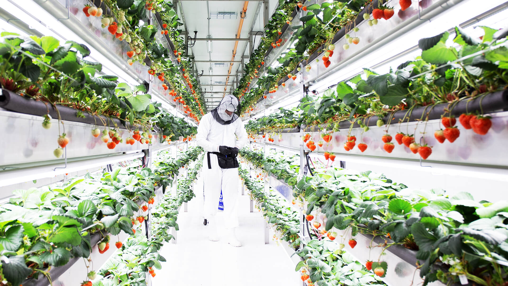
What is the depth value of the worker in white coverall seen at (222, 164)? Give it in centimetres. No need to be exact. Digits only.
367

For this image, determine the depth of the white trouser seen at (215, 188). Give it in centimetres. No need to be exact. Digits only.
376

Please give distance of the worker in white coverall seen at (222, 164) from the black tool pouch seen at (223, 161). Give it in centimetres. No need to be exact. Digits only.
4

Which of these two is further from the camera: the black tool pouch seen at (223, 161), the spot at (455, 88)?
black tool pouch seen at (223, 161)

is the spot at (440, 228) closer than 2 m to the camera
yes

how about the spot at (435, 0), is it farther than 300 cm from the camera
no

